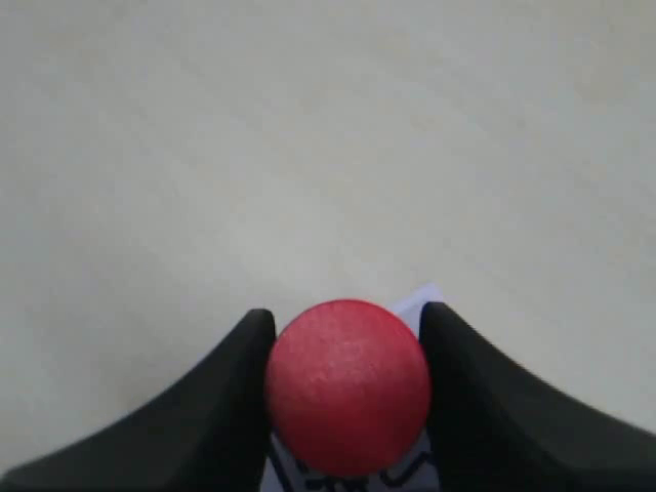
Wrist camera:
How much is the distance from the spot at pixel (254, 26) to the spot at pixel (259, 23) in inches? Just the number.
0.1
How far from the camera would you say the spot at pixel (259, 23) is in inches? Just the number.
8.1
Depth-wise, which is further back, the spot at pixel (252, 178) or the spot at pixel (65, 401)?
spot at pixel (252, 178)
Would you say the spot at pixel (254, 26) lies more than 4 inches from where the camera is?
Yes
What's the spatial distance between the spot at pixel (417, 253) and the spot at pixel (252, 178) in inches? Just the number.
2.5
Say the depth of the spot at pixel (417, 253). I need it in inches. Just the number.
6.5
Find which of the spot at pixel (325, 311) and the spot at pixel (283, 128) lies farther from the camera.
spot at pixel (283, 128)
